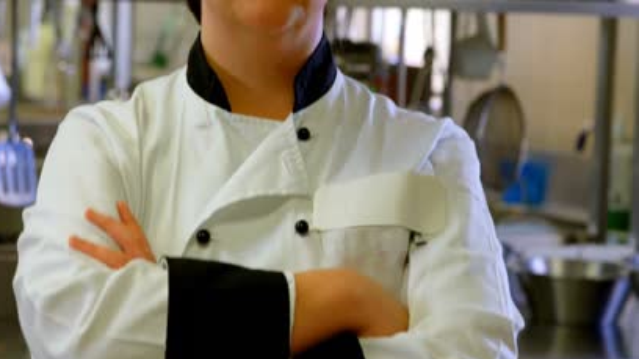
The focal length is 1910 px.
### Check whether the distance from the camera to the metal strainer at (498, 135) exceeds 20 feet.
no

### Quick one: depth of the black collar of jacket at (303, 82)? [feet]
8.5

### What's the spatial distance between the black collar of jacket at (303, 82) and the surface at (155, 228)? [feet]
0.9

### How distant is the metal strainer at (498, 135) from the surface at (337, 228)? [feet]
5.9

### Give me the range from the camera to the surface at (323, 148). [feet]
8.6

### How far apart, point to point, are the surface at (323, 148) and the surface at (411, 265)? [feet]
0.7

